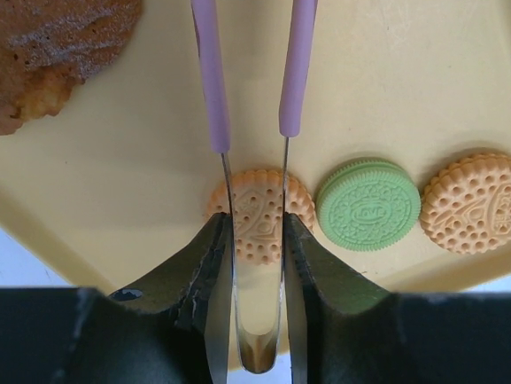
Query: For an arm entering from the left edge of the camera's view, which of the orange macaron located at column 257, row 207 or the green macaron located at column 368, row 204 is first in line?
A: the orange macaron B: the green macaron
Result: A
Query: If you were moving the tray located at column 432, row 65 instead, would you move it left or right, as the camera sees it, to put it dead centre?
A: right B: left
Result: B
Query: If the gripper's shell got scuffed by the green macaron located at column 368, row 204, which side, left or right in the camera's view, would the scuff least likely be on?
A: right B: left
Result: B
Query: After the wrist spins the camera 360 degrees about its viewing axis, where does the tray located at column 432, row 65 appear, left or right?
A: left B: right
Result: B
